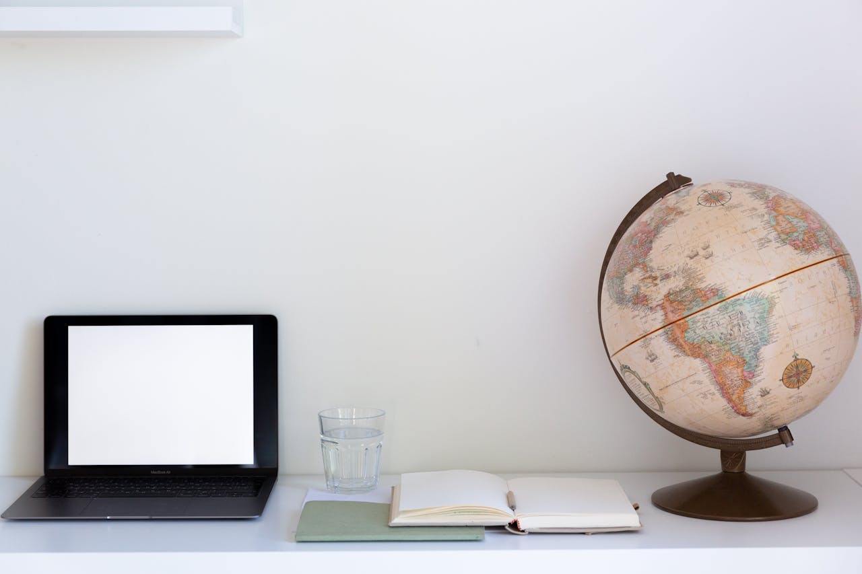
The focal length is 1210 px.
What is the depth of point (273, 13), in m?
1.552
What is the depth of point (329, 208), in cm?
157.2
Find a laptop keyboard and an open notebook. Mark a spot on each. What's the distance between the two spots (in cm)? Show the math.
Laptop keyboard: pixel (149, 487), depth ≈ 149.6 cm
Open notebook: pixel (508, 494), depth ≈ 143.7 cm
Difference across the image ≈ 43.9 cm
Depth difference = 149.6 − 143.7 = 5.9 cm
Straight-line distance = √(difference across the image² + depth difference²) = √(43.9² + 5.9²) = 44.3 cm
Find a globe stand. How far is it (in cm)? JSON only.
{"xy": [733, 474], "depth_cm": 143.8}
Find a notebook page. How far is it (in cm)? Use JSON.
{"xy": [574, 499], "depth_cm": 140.4}
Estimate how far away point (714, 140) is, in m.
1.570
